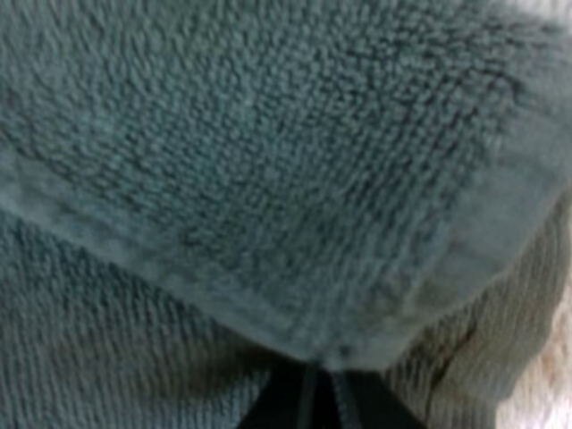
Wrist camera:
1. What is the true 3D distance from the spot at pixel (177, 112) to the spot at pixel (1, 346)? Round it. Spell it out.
Six centimetres.
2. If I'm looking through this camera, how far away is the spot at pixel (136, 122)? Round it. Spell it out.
Ten centimetres.
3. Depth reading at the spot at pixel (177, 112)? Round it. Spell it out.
Ten centimetres.
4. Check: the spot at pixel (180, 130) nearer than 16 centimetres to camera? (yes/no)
Yes.
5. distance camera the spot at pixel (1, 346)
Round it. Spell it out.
Eleven centimetres.
